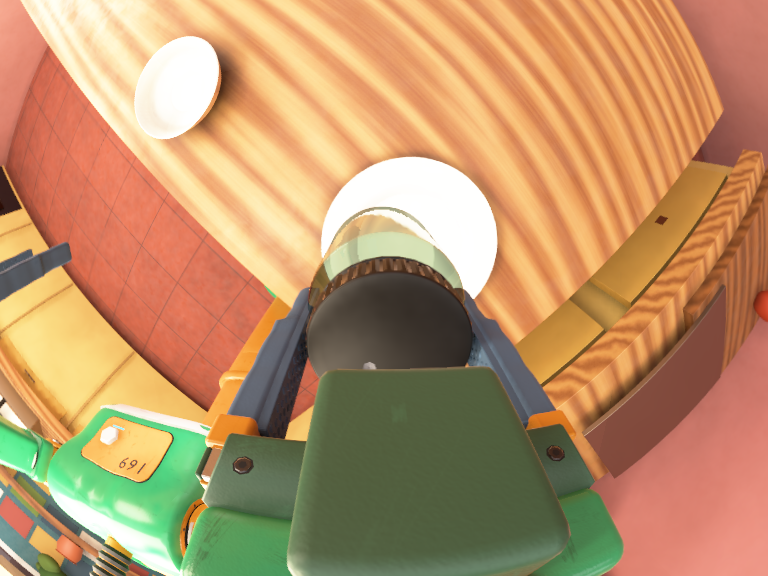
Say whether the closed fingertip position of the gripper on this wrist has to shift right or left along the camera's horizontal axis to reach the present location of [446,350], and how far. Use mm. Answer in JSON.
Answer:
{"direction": "right", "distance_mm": 24}

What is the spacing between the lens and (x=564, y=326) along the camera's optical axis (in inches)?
28.37

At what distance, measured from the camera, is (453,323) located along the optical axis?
10.8 cm

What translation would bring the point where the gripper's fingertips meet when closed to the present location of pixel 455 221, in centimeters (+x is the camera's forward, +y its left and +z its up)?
(25.7, -10.5, 10.5)

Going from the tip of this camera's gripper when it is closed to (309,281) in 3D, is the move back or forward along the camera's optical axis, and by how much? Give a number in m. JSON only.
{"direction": "forward", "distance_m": 0.293}

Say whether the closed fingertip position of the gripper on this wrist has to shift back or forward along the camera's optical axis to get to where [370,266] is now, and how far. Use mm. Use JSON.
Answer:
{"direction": "back", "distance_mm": 62}

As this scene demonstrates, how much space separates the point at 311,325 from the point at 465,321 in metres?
0.056

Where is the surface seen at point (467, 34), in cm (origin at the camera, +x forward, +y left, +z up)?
(31.7, -12.2, 36.9)

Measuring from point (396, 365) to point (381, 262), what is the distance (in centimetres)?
4.0

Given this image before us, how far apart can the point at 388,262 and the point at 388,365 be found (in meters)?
0.040

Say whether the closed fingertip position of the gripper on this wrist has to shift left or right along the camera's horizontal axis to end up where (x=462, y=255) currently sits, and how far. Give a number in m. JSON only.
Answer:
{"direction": "right", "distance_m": 0.119}

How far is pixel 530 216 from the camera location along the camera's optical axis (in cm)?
42.9

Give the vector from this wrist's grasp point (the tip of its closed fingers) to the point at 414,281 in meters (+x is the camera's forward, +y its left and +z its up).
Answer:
(-0.068, -0.010, 0.010)

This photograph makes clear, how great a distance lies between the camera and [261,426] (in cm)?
7.3

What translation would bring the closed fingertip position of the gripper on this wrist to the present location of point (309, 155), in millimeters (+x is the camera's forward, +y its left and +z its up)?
(219, 105, 194)

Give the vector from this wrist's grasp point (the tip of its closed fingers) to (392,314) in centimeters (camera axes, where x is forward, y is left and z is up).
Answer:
(-6.3, -0.3, -0.2)

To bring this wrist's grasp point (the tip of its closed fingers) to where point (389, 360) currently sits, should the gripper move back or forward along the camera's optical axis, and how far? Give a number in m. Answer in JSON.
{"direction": "back", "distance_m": 0.055}

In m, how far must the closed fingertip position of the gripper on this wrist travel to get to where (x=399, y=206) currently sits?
0.277

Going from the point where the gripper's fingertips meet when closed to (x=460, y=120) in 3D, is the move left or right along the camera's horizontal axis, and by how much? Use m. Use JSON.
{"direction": "right", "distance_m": 0.108}

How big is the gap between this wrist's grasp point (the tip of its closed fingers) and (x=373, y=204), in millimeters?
272
